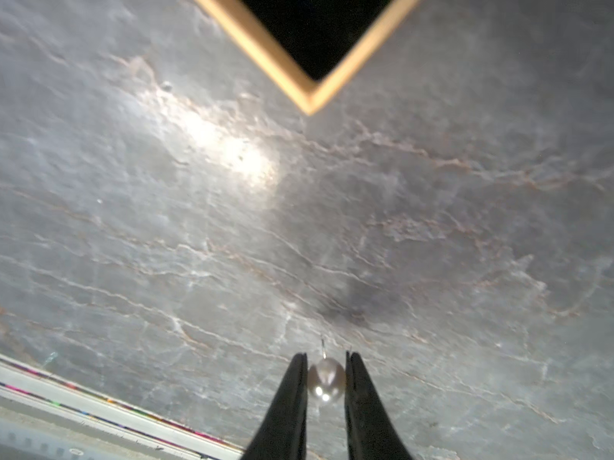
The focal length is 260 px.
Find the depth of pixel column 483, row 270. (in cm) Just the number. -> 9
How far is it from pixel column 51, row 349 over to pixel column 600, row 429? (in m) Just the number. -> 0.29
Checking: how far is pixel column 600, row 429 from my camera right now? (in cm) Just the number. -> 13
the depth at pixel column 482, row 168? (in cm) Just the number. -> 7
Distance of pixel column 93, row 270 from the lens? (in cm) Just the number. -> 11
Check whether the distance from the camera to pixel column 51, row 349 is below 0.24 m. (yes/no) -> yes
